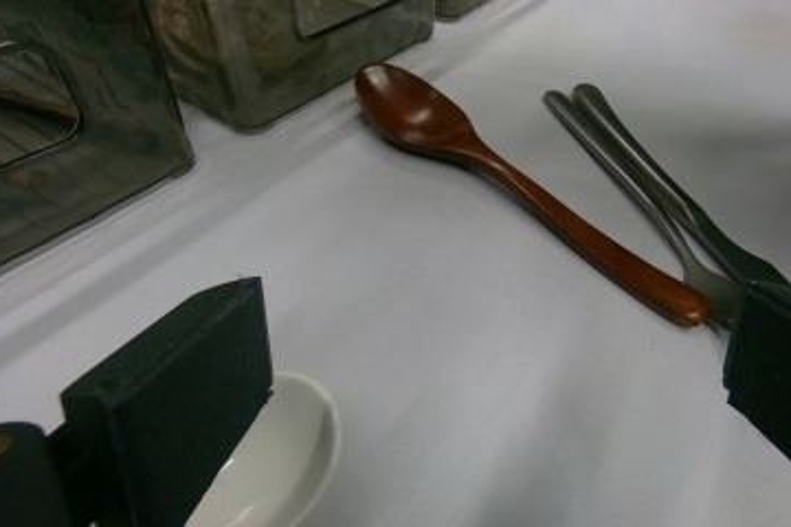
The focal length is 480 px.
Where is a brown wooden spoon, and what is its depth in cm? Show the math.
Pixel: (411, 113)
Edges: (357, 77), (708, 311)
Apparent span = sqrt((708 - 357)^2 + (311 - 77)^2) = 422 px
Actual span ≈ 17.6 cm
Depth = focal length * actual span / apparent span = 480 * 17.6 / 422 = 20.0 cm
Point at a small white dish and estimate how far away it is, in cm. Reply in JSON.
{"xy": [264, 490], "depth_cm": 11.9}
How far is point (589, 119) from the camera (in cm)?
24.9
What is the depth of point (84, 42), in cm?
14.0
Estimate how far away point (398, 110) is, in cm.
21.3
